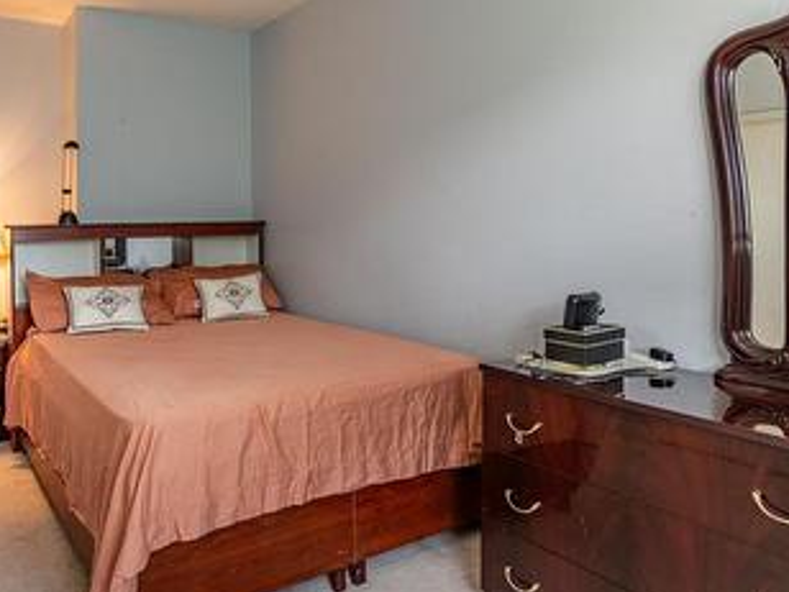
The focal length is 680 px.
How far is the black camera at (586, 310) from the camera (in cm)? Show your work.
Endpoints: (564, 309), (605, 309)
True size ≈ 12.5 cm
Size in pixels = 605 - 564 = 41 px
Depth = focal length * true size / size in pixels = 680 * 12.5 / 41 = 207.3 cm
